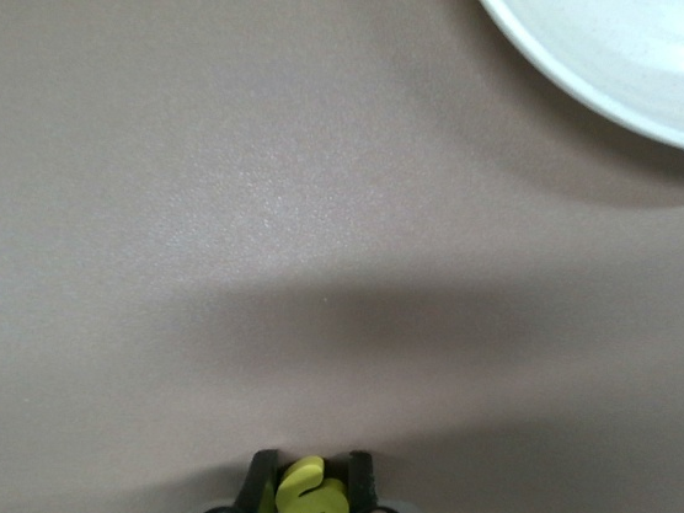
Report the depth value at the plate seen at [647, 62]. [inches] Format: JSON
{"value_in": 5.6}

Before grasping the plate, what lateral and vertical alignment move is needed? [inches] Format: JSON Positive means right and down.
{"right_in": 4.0, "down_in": -5.3}

